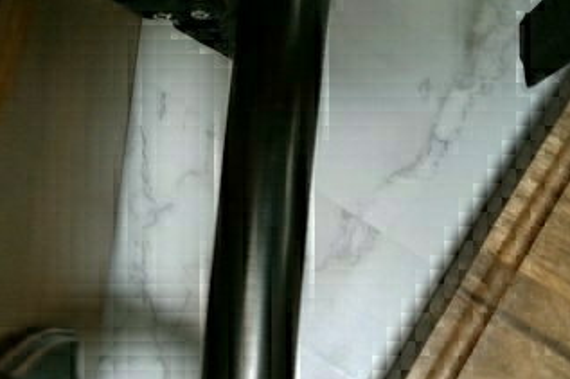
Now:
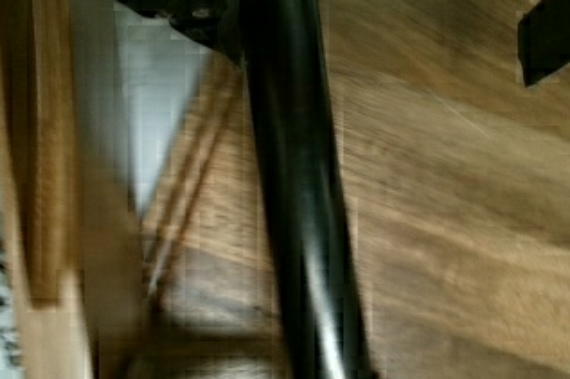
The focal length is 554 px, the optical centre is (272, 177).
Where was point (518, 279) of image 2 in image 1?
out of view
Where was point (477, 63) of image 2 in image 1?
out of view
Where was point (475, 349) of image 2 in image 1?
out of view
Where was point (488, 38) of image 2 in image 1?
out of view
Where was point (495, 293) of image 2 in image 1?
out of view
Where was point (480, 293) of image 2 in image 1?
out of view
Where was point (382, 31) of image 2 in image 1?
out of view
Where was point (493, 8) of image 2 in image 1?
out of view
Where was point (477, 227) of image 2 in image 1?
out of view
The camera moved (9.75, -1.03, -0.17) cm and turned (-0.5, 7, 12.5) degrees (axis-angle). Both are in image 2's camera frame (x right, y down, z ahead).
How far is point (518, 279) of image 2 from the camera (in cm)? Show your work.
Match in image 1: out of view, so can't triangulate
Estimated depth ≈ 21.4 cm
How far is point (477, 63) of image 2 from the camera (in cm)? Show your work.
Match in image 1: out of view, so can't triangulate
Estimated depth ≈ 22.1 cm
